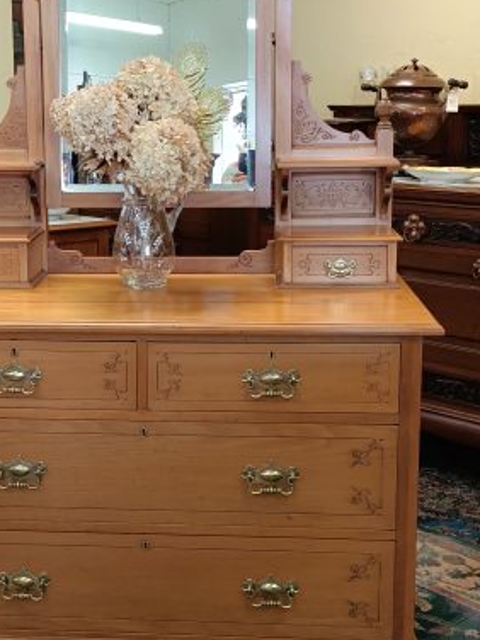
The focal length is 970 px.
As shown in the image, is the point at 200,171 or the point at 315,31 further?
the point at 315,31

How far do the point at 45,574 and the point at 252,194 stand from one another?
1.15m

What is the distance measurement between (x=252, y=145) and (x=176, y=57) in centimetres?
33

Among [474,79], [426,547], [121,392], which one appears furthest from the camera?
[474,79]

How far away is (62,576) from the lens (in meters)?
2.39

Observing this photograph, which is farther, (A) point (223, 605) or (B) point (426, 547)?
(B) point (426, 547)

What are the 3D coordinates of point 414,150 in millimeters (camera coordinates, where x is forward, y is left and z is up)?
(4378, -772, 758)

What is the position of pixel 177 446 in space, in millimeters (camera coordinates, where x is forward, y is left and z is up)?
(2319, 150, -301)

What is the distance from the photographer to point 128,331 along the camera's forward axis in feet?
7.35

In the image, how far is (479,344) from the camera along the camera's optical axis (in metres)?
3.72

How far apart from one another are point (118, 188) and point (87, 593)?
108 centimetres

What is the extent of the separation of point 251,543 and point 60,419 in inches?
21.6

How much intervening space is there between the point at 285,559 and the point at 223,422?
37 centimetres

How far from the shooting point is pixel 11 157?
2.62 meters

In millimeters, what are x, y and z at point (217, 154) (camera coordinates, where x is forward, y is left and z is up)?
(2687, 65, 463)

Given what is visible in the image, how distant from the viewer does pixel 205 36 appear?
267 centimetres

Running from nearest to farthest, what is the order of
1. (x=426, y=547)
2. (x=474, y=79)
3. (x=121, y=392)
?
(x=121, y=392)
(x=426, y=547)
(x=474, y=79)

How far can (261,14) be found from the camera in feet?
8.68

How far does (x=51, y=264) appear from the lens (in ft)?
9.09

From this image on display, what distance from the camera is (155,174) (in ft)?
7.76

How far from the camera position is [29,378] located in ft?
7.48

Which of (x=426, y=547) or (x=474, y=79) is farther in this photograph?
(x=474, y=79)

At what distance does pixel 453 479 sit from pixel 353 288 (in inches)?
64.8
